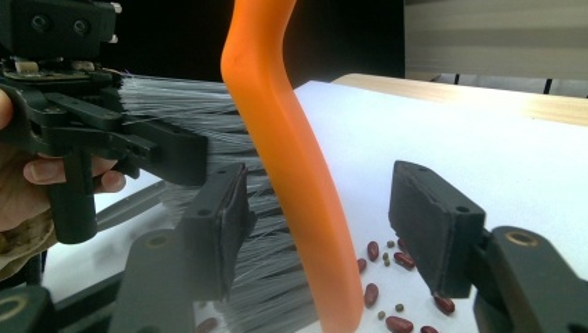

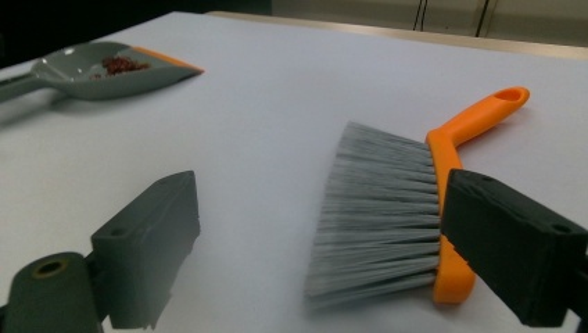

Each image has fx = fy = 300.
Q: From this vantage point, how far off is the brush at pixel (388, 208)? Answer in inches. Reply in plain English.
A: The camera's distance to the brush at pixel (388, 208) comes out to 6.5 inches.
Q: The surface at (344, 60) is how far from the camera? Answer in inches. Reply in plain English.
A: The surface at (344, 60) lies at roughly 14.1 inches from the camera.
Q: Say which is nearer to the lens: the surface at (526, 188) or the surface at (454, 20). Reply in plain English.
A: Checking the surface at (526, 188) against the surface at (454, 20), the one with less depth is the surface at (526, 188).
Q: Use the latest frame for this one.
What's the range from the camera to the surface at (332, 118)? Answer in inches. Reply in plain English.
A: The surface at (332, 118) is at a depth of 10.3 inches.
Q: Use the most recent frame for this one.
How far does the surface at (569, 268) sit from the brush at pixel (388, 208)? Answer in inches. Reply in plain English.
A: The surface at (569, 268) lies at a distance from the brush at pixel (388, 208) of about 4.1 inches.
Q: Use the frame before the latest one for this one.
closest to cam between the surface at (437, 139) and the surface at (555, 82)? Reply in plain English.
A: Comparing how far the surface at (437, 139) and the surface at (555, 82) are from the camera, the nearer is the surface at (437, 139).
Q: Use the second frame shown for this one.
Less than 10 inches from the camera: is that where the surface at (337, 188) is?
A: yes
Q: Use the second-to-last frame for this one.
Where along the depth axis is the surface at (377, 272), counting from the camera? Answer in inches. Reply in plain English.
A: The picture puts the surface at (377, 272) at a depth of 8.5 inches.
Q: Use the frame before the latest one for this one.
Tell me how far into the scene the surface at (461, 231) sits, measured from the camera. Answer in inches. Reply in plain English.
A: The surface at (461, 231) sits 2.7 inches from the camera.
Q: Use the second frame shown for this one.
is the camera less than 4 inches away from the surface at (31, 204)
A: no
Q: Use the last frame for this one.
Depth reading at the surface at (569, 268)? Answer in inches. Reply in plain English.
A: The surface at (569, 268) has a depth from the camera of 2.4 inches.
